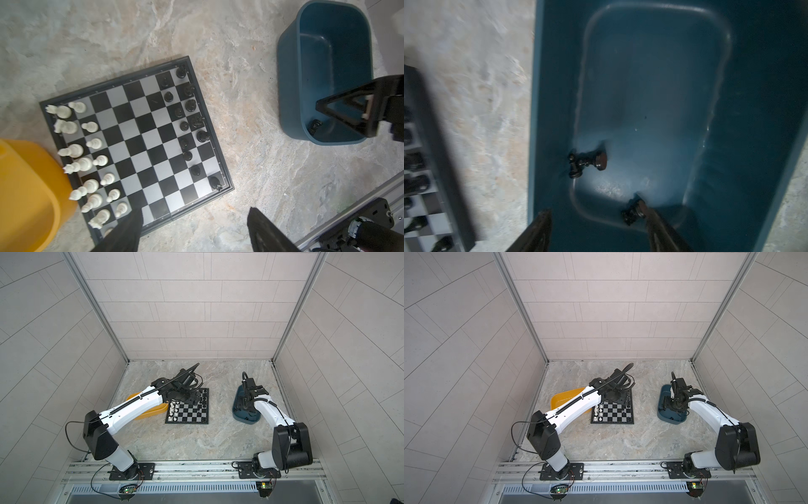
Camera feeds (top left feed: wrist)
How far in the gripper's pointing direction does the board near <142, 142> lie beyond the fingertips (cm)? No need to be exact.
15 centimeters forward.
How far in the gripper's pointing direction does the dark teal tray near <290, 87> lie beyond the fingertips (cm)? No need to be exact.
21 centimeters forward.
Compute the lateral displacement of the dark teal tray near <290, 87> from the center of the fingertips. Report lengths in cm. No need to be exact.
That's 19 centimeters right.
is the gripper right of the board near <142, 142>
yes
